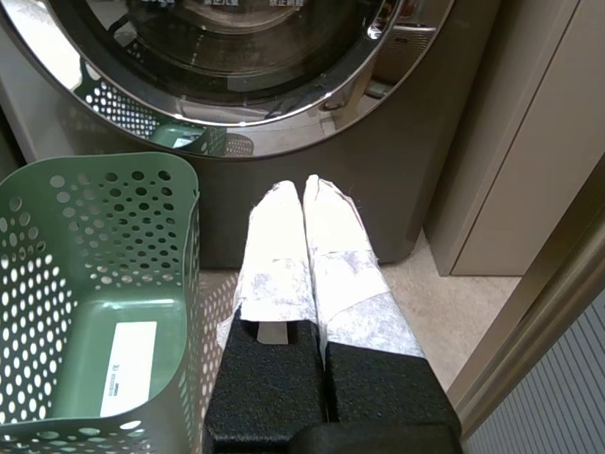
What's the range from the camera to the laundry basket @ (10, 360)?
It's 23.4in away.
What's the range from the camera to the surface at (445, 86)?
It's 25.6in away.
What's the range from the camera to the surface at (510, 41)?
It's 25.0in away.
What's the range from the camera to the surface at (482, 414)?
It's 21.3in away.
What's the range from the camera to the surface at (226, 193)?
It's 29.9in away.
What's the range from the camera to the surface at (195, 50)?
It's 22.4in away.
